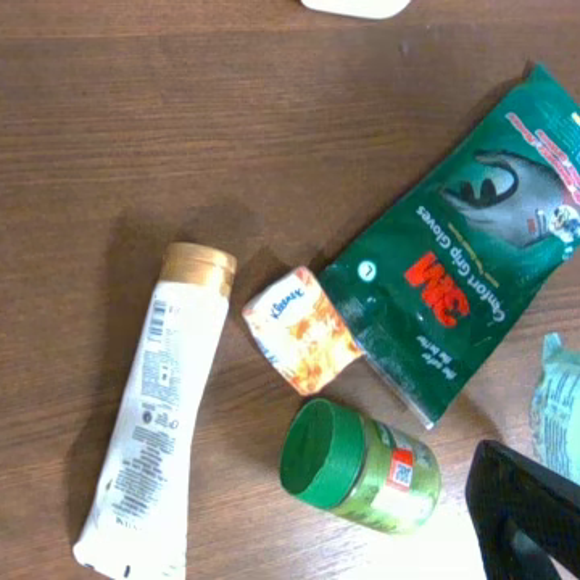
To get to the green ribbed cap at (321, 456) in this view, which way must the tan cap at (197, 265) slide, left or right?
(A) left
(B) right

(B) right

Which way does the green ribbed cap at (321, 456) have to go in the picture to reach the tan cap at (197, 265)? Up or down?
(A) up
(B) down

(A) up

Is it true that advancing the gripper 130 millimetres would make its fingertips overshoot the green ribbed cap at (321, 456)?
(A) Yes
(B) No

(B) No

